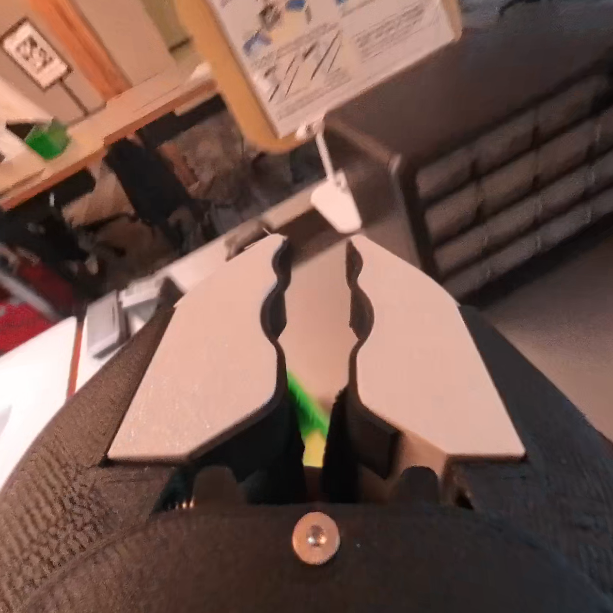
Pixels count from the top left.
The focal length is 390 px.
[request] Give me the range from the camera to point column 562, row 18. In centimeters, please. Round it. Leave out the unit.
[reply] 32
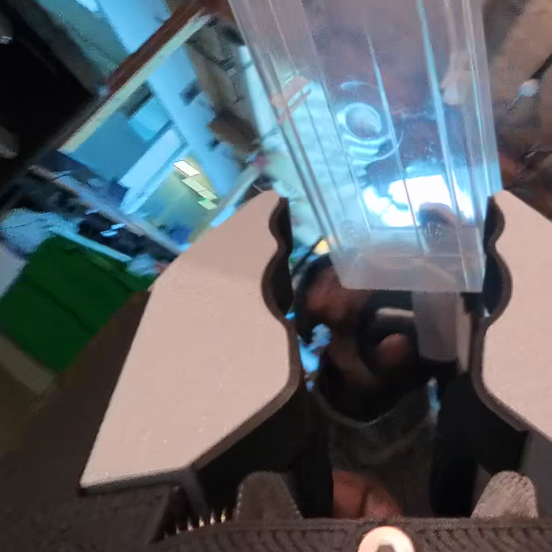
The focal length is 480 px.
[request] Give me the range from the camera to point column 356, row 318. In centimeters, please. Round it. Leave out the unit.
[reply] 23
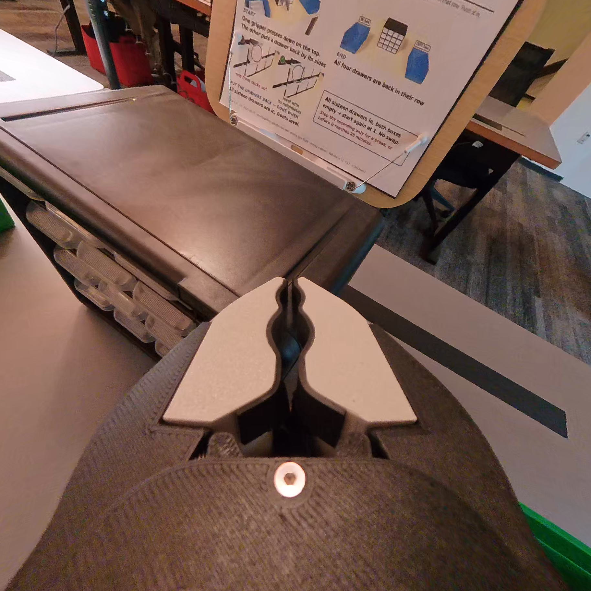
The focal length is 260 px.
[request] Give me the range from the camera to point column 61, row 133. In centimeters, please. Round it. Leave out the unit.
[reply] 17
